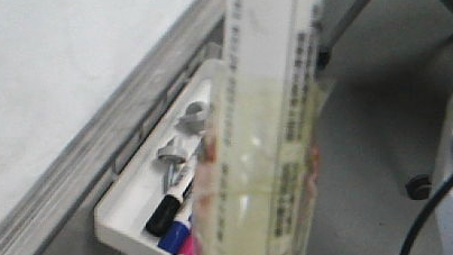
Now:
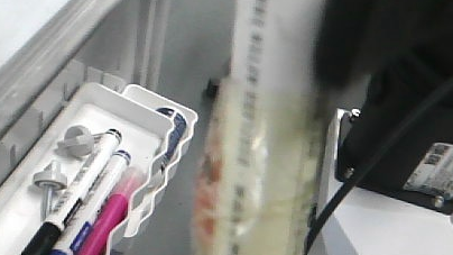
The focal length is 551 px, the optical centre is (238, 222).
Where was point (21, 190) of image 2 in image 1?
[147, 164]
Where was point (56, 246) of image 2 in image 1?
[176, 218]
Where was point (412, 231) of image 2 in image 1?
out of view
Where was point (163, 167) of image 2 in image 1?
hidden
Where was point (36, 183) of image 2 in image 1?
[159, 158]
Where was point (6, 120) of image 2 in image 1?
[149, 103]
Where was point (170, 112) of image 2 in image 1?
hidden
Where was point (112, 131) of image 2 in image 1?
hidden
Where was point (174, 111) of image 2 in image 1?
hidden
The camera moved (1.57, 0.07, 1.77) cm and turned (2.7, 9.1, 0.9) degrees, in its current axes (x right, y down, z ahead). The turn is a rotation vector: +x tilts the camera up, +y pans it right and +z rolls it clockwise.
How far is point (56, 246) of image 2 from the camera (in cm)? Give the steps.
Same point in image 1: (176, 218)
Lens distortion: small
Without the rotation = (176, 218) rotated by (-2.7, -9.1, -0.9) degrees = (85, 246)
Parallax in x = 85 - 56 = 29 px
Pixels from centre = 85 - 238 = -153 px
Depth = (focal length * move right - pixels from centre * move ahead) / parallax = (551 * 1.57 - (-153) * 1.77) / 29 = (865.07 - (-270.81)) / 29 = 1135.88 / 29 = 39.2 cm
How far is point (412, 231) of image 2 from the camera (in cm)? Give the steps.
Same point in image 1: out of view, so can't triangulate
Depth by eye ≈ 42.7 cm
